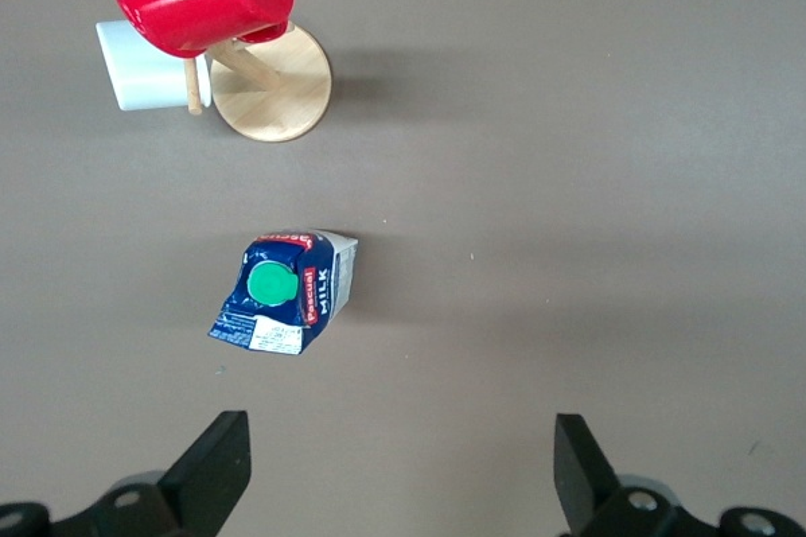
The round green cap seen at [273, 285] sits 242 mm from the gripper's fingertips.
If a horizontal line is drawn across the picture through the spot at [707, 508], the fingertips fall above it.
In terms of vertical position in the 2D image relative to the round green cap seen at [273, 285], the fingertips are further down.
